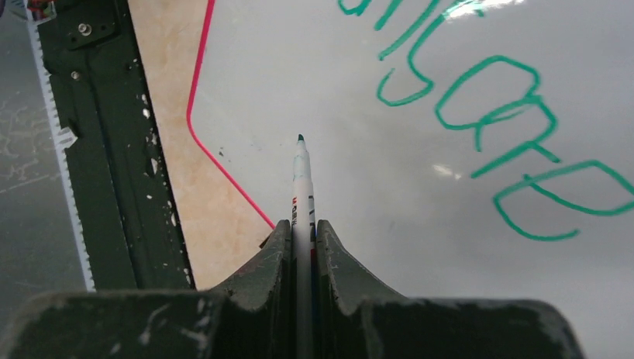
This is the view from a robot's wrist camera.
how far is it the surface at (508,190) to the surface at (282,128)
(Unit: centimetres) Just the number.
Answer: 15.7
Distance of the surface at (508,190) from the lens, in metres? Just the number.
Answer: 0.169
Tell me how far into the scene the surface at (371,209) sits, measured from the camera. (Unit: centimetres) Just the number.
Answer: 23.5
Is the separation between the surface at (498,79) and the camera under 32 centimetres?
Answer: yes
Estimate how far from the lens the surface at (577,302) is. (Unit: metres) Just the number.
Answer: 0.173
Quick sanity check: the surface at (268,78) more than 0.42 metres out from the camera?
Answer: no
